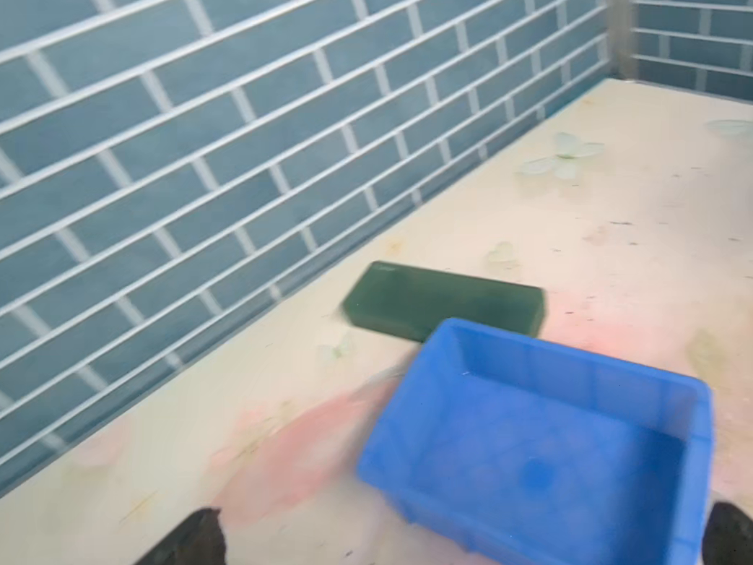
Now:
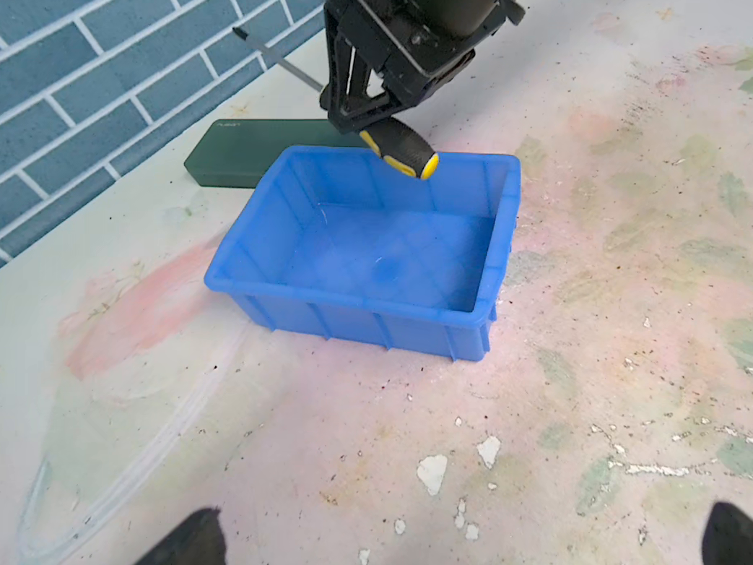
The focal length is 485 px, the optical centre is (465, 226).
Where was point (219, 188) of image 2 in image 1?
[368, 332]
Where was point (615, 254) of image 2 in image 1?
out of view
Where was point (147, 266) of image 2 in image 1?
[295, 408]
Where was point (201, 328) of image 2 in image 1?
[338, 498]
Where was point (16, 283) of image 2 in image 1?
[181, 399]
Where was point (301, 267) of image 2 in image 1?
[444, 448]
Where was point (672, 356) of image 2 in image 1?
out of view
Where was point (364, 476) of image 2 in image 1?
out of view
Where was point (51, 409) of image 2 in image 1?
hidden
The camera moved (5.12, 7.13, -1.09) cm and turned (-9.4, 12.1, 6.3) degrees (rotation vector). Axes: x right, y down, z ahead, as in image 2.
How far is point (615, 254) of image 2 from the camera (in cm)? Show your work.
Same point in image 1: out of view, so can't triangulate
Depth by eye ≈ 35.5 cm
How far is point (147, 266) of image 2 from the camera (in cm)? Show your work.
Same point in image 1: (295, 408)
Lens distortion: small, but non-square pixels can throw off triangulation
Depth by eye ≈ 42.9 cm
